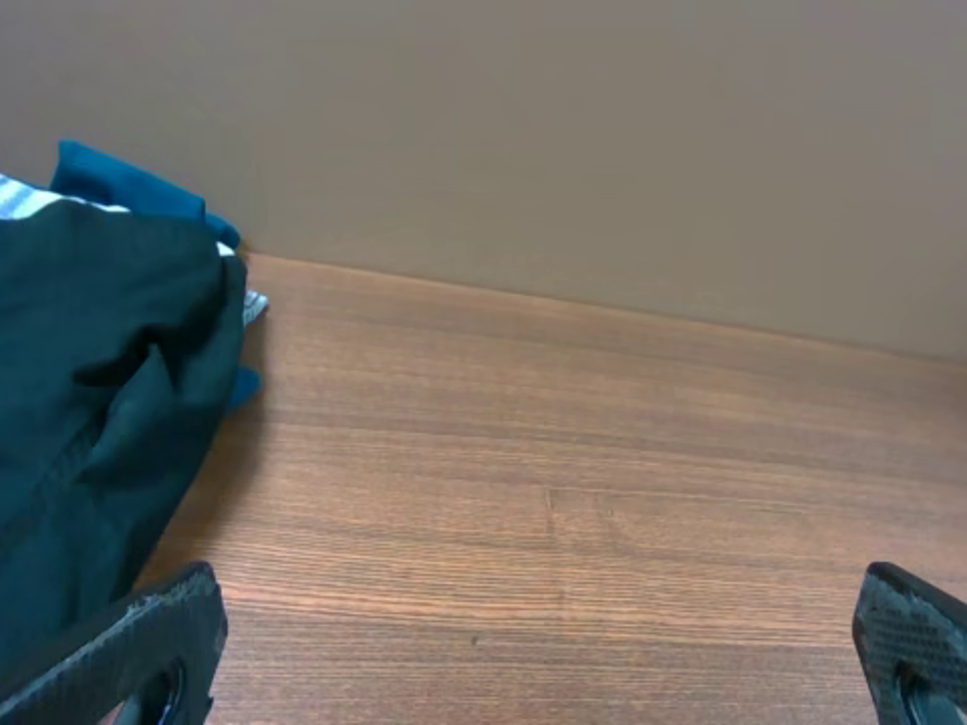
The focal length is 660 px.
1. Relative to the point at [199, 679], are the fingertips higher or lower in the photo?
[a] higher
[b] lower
a
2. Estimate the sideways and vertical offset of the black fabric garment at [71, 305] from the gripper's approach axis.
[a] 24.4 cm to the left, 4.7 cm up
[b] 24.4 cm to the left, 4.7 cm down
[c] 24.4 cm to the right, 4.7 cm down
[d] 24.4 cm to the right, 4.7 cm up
b
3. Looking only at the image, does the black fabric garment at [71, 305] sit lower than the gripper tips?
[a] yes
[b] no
b
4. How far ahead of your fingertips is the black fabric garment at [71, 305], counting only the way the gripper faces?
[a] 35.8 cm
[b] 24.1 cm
b
